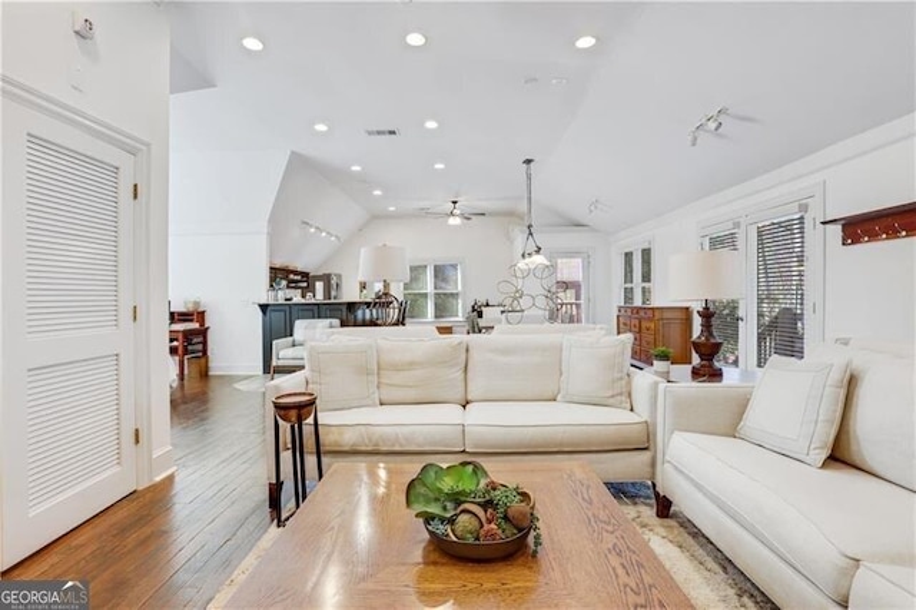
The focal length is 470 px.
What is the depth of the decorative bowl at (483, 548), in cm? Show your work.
Endpoints: (429, 539), (528, 544)
Actual size ≈ 26.2 cm
Size in pixels = √((528 - 429)² + (544 - 539)²) = 99 px
Distance = focal length · actual size / size in pixels = 470 · 26.2 / 99 = 124.4 cm
